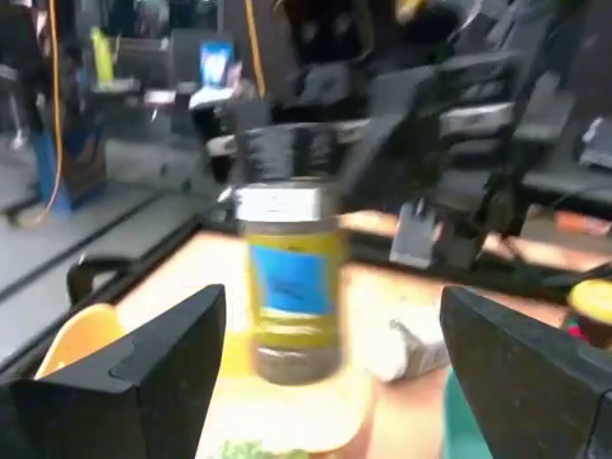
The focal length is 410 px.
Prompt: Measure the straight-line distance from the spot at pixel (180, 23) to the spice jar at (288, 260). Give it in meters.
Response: 3.08 meters

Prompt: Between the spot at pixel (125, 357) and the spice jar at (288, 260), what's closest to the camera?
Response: the spot at pixel (125, 357)

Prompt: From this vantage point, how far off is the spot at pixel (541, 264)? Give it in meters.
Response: 0.59 meters

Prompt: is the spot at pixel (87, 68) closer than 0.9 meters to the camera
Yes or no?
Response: no

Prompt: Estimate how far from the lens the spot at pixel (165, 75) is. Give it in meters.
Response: 2.16 meters

